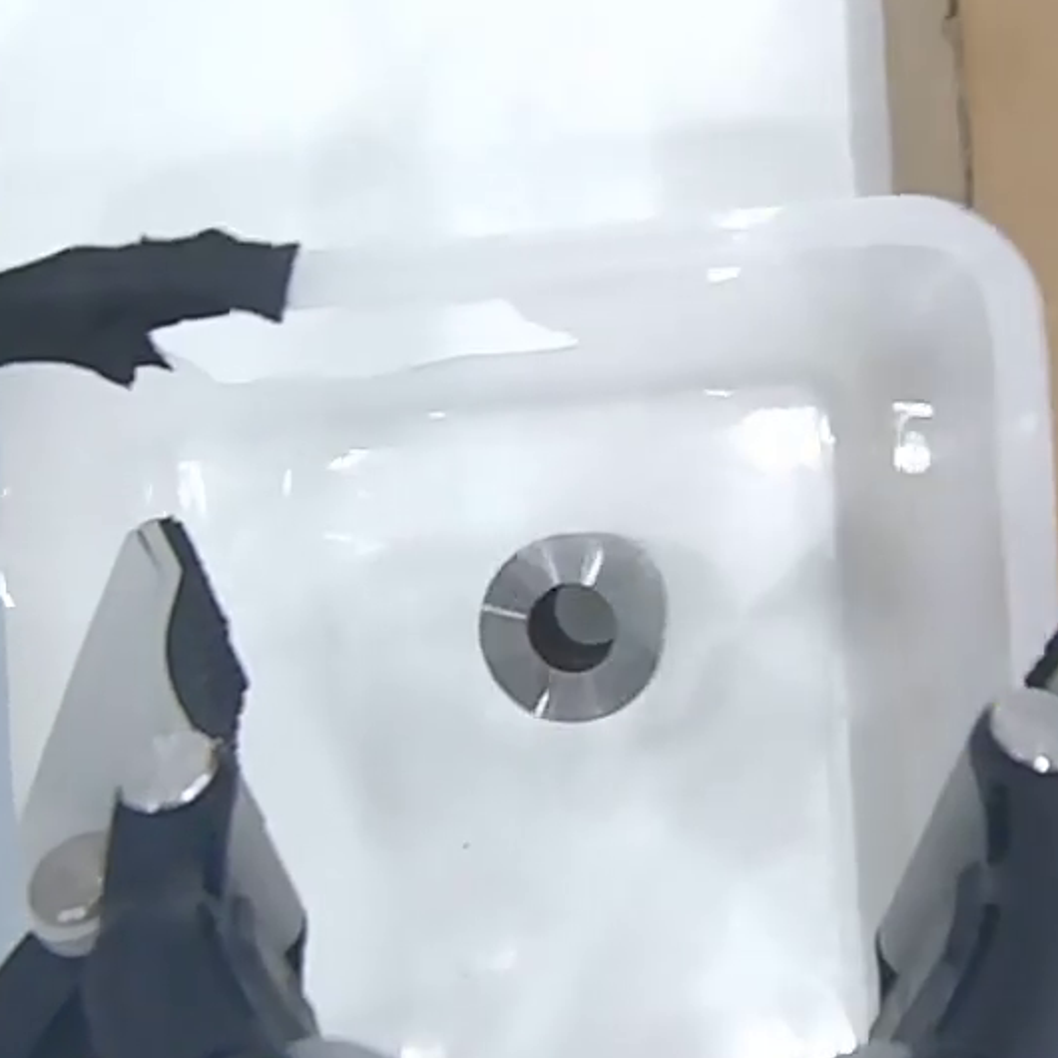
**Question:** Can you estimate how wide the round metal bushing at (573, 611) actually is? I need it in centimeters.
**Answer:** About 3.8 centimetres.

